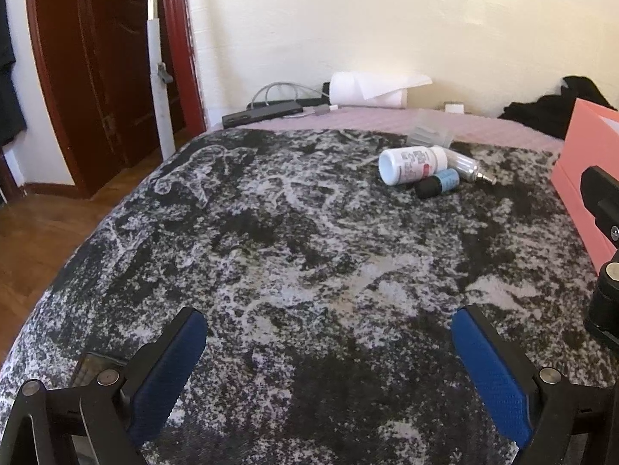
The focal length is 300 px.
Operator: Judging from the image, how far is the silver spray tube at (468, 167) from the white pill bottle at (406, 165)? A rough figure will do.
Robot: Approximately 8 cm
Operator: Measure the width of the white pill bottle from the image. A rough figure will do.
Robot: Approximately 4 cm
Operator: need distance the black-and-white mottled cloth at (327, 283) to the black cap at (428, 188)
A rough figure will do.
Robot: Approximately 16 cm
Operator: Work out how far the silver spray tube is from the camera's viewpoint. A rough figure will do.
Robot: Approximately 34 cm
